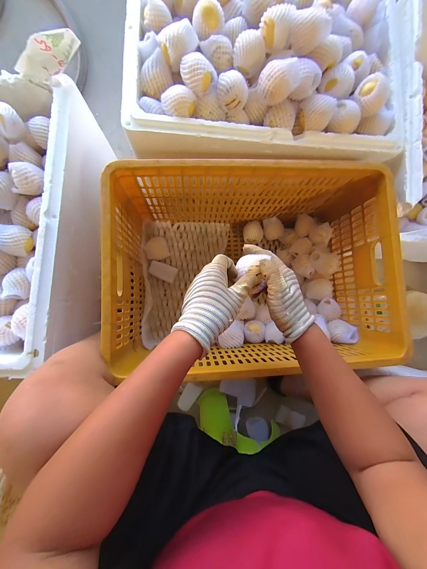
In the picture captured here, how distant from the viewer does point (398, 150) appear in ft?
1.597

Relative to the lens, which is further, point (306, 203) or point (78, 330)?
point (306, 203)

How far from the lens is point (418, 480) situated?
247mm

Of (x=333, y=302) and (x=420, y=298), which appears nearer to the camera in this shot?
(x=333, y=302)

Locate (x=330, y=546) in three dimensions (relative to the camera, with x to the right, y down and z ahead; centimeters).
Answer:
(10.1, 22.5, 19.3)

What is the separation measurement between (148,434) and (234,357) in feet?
0.884

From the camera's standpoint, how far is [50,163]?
43.4 cm

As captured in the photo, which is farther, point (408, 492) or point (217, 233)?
point (217, 233)

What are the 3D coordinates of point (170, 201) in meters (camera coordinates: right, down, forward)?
(-0.108, -0.211, 0.568)

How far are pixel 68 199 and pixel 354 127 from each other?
0.614 m

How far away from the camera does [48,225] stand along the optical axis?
0.424 m

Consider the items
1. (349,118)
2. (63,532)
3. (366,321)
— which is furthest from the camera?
(366,321)

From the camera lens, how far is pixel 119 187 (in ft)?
1.545

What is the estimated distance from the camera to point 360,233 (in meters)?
0.551

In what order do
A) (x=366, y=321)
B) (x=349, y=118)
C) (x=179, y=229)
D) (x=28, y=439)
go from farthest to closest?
(x=179, y=229), (x=366, y=321), (x=349, y=118), (x=28, y=439)

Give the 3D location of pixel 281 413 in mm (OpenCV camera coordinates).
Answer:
(213, 407, 706)

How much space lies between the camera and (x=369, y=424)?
28.8 centimetres

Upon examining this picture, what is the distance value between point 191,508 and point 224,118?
68.5 centimetres

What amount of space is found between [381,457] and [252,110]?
2.069 feet

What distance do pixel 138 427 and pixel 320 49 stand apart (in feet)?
2.342

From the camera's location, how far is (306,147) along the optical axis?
46.9 cm

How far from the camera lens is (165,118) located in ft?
1.453

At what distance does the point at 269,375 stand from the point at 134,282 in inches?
15.15
